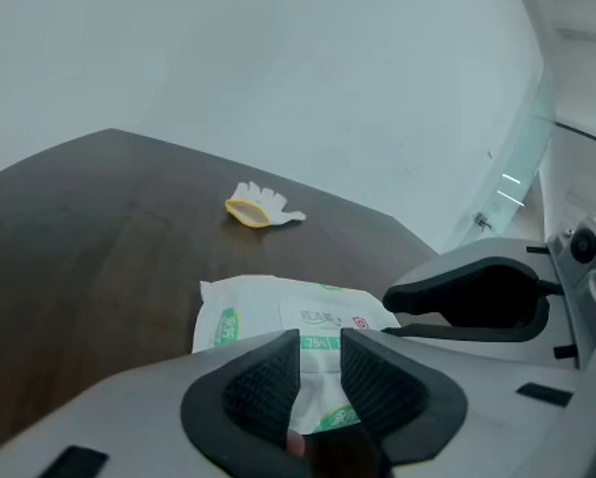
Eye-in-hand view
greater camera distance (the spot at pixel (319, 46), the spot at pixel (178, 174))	spot at pixel (319, 46)
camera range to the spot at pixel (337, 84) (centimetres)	60.0
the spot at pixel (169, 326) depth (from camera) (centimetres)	15.8
